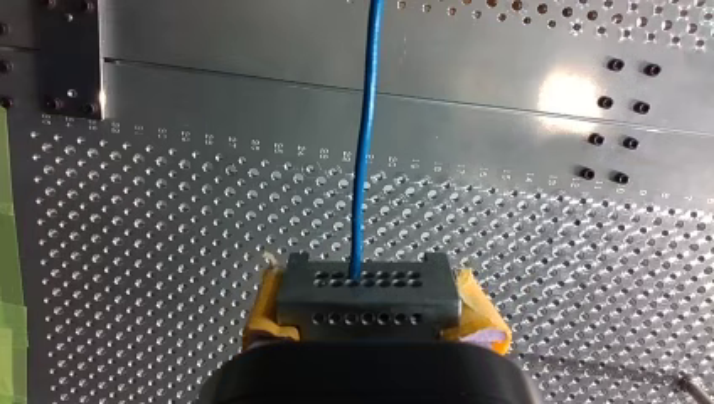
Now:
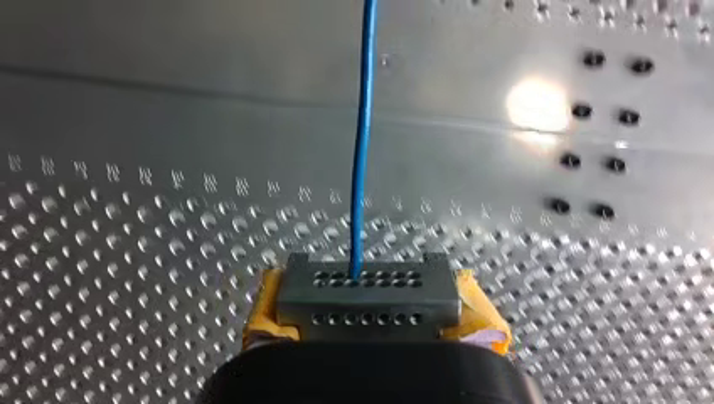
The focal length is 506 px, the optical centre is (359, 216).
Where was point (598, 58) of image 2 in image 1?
[619, 64]
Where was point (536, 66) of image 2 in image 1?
[571, 68]
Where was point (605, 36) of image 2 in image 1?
[623, 47]
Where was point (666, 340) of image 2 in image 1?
[667, 280]
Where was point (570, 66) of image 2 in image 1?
[595, 69]
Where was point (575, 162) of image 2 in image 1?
[598, 140]
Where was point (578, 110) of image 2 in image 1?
[602, 101]
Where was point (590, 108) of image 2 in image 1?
[612, 100]
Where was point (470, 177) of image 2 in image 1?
[519, 150]
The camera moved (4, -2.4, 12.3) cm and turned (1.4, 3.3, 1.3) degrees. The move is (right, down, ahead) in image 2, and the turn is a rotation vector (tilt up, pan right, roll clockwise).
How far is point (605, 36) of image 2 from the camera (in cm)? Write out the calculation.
Match in image 1: (623, 47)
Lens distortion: small
With the camera's turn undone = (623, 47) rotated by (-1.4, -3.3, -1.3) degrees = (582, 60)
Parallax in y = 60 - 36 = 24 px
Pixels from centre = 60 - 216 = -156 px
Depth = (focal length * move down - pixels from centre * move ahead) / parallax = (506 * (-2.4) - (-156) * 12.3) / 24 = (-1214.4 - (-1918.8)) / 24 = 704.4 / 24 = 29.3 cm
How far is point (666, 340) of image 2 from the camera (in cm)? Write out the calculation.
Match in image 1: (667, 280)
Lens distortion: small
With the camera's turn undone = (667, 280) rotated by (-1.4, -3.3, -1.3) degrees = (631, 284)
Parallax in y = 284 - 340 = -56 px
Pixels from centre = 284 - 216 = 68 px
Depth = (focal length * move down - pixels from centre * move ahead) / parallax = (506 * (-2.4) - 68 * 12.3) / (-56) = (-1214.4 - 836.4) / (-56) = -2050.8 / (-56) = 36.6 cm
